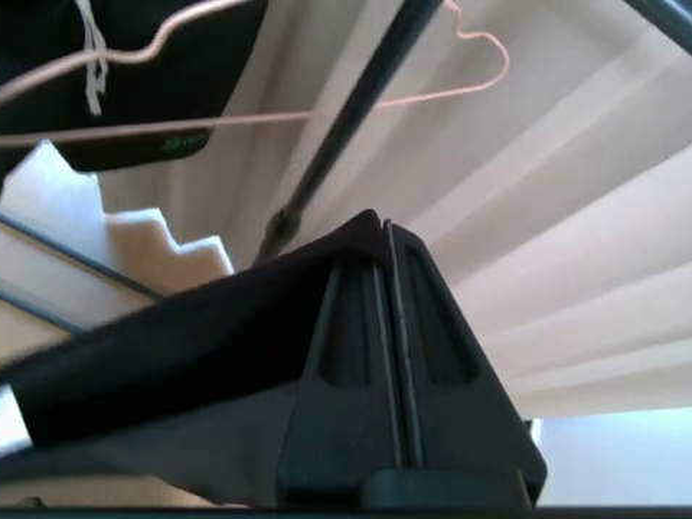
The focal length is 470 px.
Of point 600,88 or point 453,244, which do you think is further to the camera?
point 453,244

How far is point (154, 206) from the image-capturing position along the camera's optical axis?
4.118 ft

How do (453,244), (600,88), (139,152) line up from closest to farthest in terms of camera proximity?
(600,88) → (139,152) → (453,244)

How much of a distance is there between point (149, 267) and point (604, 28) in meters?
1.166

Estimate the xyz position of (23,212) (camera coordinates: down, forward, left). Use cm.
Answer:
(-12.1, 119.4, 83.1)

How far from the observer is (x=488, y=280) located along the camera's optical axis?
965mm

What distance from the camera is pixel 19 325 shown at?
1116 mm

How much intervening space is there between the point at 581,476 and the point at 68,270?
55.52 inches

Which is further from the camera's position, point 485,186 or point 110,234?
point 110,234

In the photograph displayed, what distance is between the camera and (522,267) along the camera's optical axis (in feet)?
2.887

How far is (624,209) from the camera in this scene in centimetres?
66.6

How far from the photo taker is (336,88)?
2.108 ft

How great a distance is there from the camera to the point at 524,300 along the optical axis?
3.167 feet

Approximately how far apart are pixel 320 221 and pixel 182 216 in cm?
43.2

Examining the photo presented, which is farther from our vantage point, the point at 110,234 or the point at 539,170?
the point at 110,234

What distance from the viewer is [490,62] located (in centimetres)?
56.2

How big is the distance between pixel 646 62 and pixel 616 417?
0.973m

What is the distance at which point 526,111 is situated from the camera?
60.0 cm

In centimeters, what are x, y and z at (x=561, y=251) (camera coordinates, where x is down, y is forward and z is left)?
(-1.4, 80.2, -37.2)

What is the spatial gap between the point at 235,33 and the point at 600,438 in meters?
1.229

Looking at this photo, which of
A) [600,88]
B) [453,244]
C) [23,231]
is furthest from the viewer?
[23,231]

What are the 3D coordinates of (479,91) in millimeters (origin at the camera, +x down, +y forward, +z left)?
(-218, 604, -174)

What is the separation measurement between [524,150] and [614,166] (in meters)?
0.117
